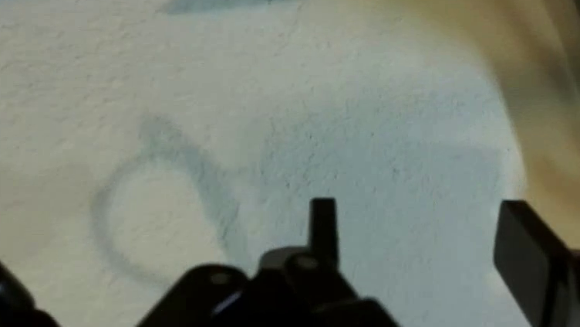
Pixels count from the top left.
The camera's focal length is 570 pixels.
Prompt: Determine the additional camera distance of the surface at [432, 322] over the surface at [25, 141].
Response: 12.3 cm.

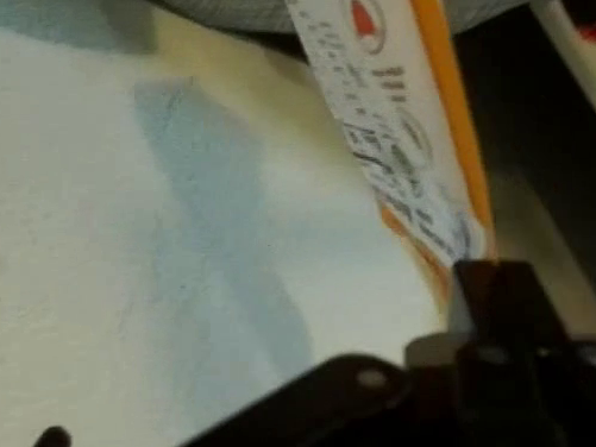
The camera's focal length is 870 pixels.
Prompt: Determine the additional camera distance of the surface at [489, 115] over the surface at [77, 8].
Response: 42.9 cm.

